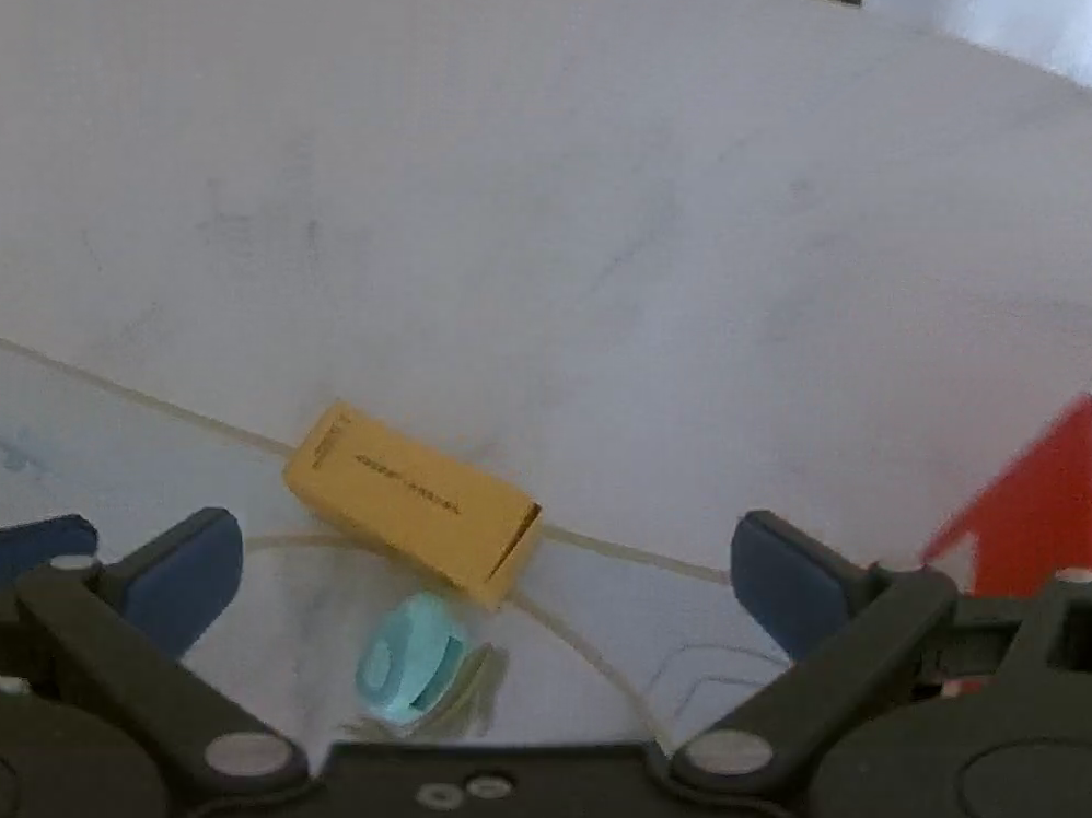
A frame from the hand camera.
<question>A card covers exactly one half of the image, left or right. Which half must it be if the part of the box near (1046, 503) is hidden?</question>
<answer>right</answer>
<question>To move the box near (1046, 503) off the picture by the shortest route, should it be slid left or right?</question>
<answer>right</answer>
